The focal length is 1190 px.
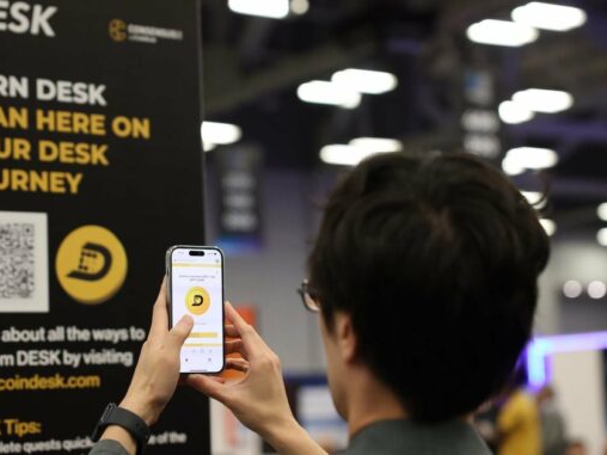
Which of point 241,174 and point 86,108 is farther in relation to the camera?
point 241,174

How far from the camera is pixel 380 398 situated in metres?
1.26

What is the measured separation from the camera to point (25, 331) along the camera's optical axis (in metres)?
2.36

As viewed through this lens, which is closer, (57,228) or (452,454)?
(452,454)

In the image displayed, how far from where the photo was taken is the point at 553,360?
11.9 metres

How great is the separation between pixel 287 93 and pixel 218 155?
12.5 feet

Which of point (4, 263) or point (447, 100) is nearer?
point (4, 263)

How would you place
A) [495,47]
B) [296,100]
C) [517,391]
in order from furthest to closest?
[296,100]
[495,47]
[517,391]

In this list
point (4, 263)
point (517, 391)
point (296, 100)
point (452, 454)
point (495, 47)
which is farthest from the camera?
point (296, 100)

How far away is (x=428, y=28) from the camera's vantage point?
10755 mm

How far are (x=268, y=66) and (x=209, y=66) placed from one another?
1.25m

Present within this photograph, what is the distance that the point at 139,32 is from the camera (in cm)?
261

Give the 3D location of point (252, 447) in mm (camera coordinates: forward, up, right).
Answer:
(9588, -1774, -410)

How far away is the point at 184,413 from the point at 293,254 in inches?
663

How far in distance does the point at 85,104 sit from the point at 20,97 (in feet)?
0.47

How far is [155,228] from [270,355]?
0.78m

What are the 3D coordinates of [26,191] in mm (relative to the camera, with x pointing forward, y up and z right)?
(2409, 73, -562)

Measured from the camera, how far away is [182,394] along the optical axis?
2.52m

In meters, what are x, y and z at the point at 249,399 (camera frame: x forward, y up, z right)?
(1.81, -0.26, -0.08)

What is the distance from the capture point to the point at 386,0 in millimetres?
10702

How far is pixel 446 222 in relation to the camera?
1206mm

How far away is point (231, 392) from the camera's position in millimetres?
1823

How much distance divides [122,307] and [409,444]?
134 centimetres
